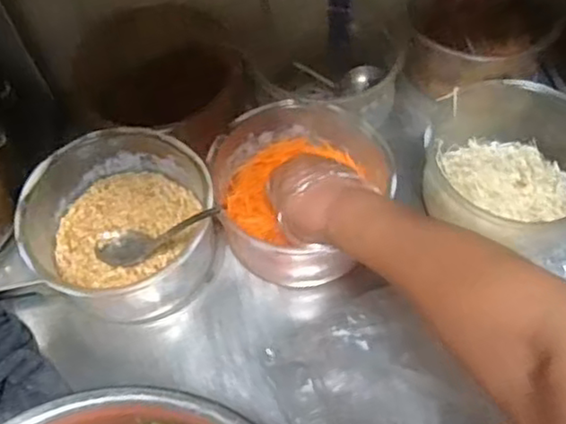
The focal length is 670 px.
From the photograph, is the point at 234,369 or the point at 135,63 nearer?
the point at 234,369

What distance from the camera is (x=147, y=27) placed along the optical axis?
0.766 meters

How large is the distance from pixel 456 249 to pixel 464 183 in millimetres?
275

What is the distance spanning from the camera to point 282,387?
0.612m

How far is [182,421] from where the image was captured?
50.9 cm

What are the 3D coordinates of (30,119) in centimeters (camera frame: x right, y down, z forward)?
(-27.0, -9.9, 72.1)

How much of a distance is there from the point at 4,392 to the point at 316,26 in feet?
1.740

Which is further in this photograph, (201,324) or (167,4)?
(167,4)

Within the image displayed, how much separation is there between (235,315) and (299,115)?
0.717 feet

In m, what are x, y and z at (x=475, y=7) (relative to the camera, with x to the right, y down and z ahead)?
(0.232, -0.246, 0.795)

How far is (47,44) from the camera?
29.55 inches

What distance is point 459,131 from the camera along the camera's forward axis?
777 millimetres

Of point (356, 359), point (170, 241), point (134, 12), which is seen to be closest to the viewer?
point (356, 359)

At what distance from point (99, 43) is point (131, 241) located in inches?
9.52

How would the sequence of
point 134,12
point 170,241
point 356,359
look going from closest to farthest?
point 356,359
point 170,241
point 134,12

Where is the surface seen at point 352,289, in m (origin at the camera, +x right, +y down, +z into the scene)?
(0.067, 0.076, 0.651)

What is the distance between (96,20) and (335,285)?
397 mm

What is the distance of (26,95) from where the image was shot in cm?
70.7

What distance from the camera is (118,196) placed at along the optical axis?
27.71 inches

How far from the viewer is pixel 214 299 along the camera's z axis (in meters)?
0.679

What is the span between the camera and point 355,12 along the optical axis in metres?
0.806

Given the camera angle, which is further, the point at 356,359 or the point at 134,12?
the point at 134,12

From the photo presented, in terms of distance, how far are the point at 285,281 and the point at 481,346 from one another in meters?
0.294
